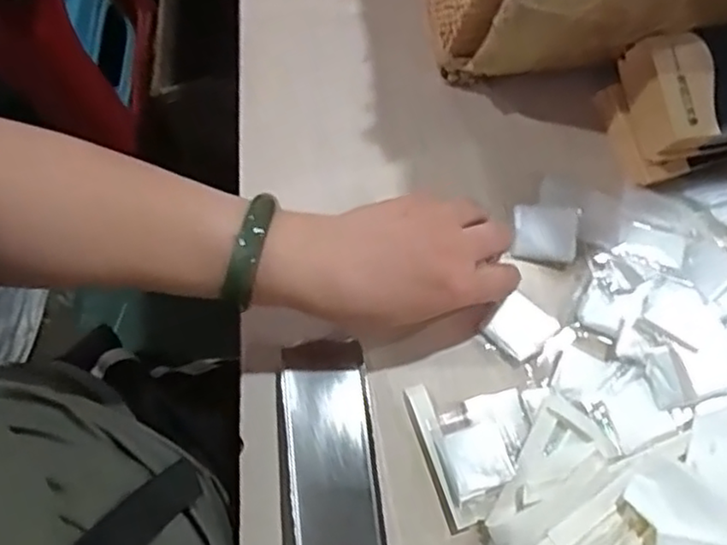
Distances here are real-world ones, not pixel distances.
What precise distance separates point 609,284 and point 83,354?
0.370 meters

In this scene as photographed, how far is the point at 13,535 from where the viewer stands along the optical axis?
0.270 metres

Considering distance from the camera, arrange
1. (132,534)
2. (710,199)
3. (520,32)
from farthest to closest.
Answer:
1. (710,199)
2. (520,32)
3. (132,534)

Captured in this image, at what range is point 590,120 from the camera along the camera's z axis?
1.655 ft

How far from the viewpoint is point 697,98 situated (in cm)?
43.5

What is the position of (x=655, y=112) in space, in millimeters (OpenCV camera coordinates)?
(191, -105, 440)

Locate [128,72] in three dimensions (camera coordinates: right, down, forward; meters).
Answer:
(-0.376, -0.321, 1.078)

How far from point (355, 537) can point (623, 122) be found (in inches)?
13.76

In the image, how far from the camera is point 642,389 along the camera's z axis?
1.437 feet

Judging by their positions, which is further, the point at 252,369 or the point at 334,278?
the point at 252,369

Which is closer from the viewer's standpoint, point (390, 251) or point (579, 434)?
point (390, 251)

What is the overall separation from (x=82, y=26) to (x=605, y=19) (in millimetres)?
834

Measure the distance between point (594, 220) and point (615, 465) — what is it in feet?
0.531

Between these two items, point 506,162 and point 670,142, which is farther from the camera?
point 506,162

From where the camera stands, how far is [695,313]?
44.0 centimetres

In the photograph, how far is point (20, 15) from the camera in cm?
71.0

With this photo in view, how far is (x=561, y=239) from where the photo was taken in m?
0.468

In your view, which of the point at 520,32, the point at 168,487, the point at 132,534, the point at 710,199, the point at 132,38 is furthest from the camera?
the point at 132,38

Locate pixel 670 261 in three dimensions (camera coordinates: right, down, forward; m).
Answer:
(0.204, -0.007, 0.447)

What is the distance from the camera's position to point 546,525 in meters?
0.405

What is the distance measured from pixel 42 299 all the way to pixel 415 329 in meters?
0.677

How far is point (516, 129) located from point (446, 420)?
219 mm

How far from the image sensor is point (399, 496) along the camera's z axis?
16.92 inches
